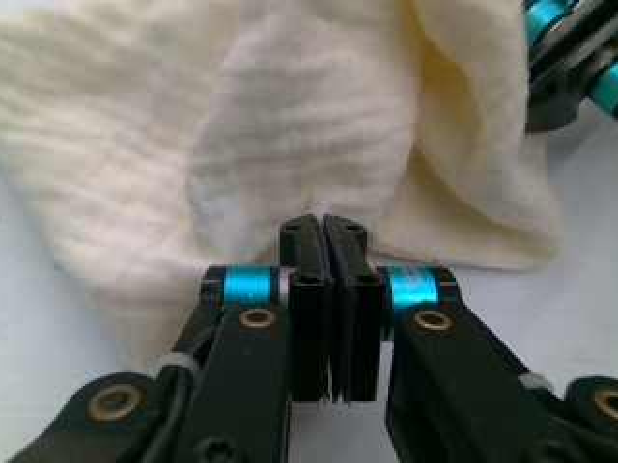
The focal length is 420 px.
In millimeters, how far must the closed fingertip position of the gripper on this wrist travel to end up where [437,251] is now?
34

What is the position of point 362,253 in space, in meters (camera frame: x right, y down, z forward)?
(0.011, 0.005, 0.089)

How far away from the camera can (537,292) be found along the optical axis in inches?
5.11

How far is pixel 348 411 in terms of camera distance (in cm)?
11.1

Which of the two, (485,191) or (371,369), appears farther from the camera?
(485,191)

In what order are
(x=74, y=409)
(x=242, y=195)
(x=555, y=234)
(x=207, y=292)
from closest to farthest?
1. (x=74, y=409)
2. (x=207, y=292)
3. (x=242, y=195)
4. (x=555, y=234)

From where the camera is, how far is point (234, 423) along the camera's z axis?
0.166ft

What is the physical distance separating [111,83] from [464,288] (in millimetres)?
132

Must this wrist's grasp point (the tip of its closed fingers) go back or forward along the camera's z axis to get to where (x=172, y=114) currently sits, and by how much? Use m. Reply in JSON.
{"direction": "forward", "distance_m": 0.019}

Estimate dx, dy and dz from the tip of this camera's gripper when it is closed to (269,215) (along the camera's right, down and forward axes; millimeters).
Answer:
(-12, -12, 2)

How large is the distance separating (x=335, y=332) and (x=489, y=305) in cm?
6.4

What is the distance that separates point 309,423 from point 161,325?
0.153 feet

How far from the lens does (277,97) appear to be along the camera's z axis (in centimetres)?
10.1

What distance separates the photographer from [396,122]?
115 mm

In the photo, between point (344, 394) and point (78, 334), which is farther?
point (78, 334)

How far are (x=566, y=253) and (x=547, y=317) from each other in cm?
2.3

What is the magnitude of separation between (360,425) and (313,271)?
52 millimetres

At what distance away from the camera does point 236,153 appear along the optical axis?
10.4cm

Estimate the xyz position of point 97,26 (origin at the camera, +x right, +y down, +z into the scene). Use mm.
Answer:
(-68, -67, 130)

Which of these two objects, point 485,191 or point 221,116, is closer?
point 221,116

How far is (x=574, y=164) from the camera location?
0.153m

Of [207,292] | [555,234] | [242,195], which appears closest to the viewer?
[207,292]

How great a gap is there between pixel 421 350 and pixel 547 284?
0.085 meters

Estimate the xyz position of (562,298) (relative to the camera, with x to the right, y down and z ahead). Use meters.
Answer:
(0.075, 0.020, 0.129)

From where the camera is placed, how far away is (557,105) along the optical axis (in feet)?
0.445

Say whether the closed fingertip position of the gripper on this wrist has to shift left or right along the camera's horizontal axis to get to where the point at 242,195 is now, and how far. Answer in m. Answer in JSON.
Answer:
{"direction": "left", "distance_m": 0.019}

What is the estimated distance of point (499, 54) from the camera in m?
0.093
